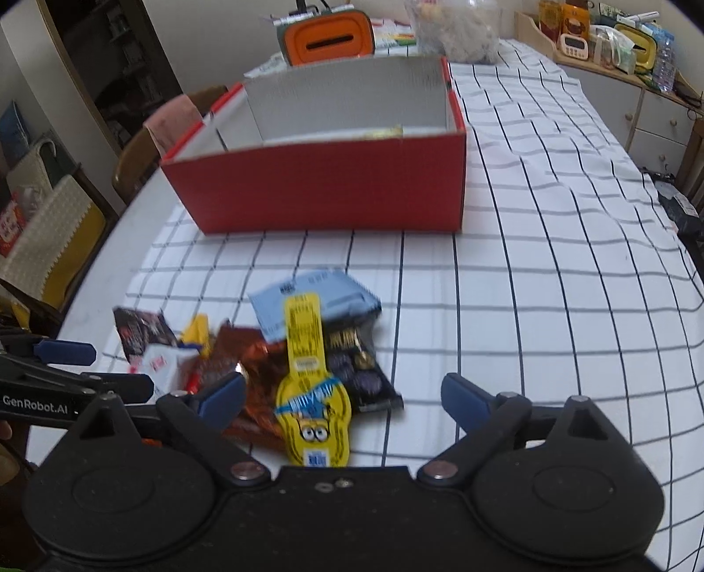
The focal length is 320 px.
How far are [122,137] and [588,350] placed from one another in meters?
3.781

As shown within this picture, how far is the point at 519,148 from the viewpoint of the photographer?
341 millimetres

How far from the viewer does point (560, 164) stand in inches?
12.22

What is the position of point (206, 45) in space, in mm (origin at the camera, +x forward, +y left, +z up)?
(848, 508, 925)

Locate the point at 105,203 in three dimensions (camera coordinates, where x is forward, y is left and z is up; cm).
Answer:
(155.2, 147.4, 58.6)

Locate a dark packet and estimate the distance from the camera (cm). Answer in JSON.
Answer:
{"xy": [356, 369], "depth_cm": 20.4}

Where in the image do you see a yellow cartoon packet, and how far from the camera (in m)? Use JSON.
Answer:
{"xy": [312, 396], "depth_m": 0.195}

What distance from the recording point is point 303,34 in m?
0.493

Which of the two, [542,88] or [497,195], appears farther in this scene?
[542,88]

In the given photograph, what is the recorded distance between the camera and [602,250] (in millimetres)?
240

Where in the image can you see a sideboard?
[616,88]

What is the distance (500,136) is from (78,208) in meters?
1.989

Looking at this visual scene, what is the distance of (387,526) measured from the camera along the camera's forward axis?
4.3 centimetres

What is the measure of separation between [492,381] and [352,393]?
3.85 inches

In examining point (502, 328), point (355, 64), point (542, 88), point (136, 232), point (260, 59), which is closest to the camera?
point (502, 328)

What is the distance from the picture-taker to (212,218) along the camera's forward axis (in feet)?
1.061

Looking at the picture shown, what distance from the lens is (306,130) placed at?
42.8 cm

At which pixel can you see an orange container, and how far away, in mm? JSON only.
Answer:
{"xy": [328, 37], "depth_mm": 509}

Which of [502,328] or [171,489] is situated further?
[502,328]

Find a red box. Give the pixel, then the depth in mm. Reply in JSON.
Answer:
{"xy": [317, 193], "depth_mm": 270}

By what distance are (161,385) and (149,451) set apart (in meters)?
0.173

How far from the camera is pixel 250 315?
0.276 m
